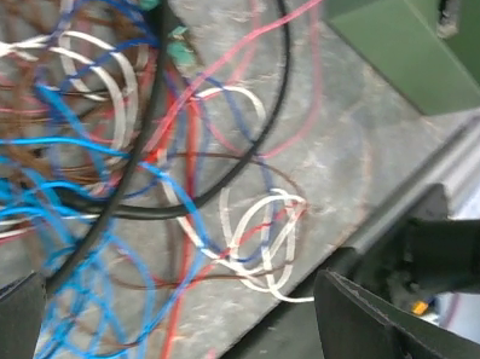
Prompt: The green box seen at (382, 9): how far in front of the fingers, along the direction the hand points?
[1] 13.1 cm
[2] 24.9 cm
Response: [2]

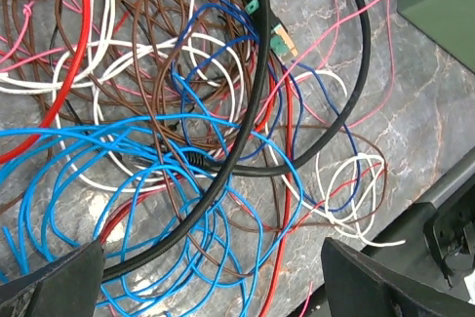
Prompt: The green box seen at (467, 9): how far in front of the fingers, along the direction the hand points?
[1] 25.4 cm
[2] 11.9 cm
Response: [1]

